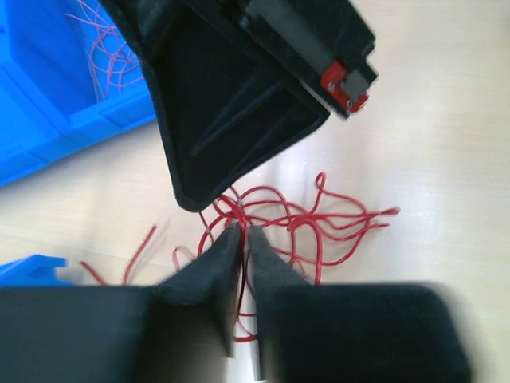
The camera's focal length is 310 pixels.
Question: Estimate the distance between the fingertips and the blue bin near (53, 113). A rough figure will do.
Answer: 223 millimetres

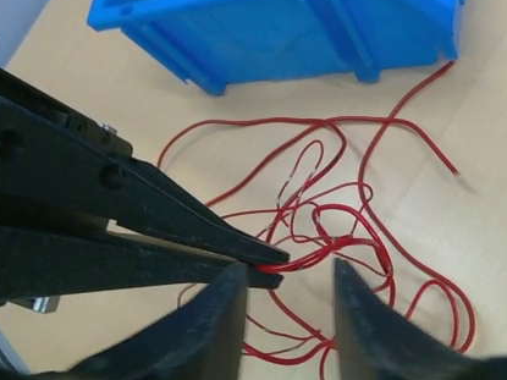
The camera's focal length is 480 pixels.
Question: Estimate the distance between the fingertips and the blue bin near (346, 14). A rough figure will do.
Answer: 184 millimetres

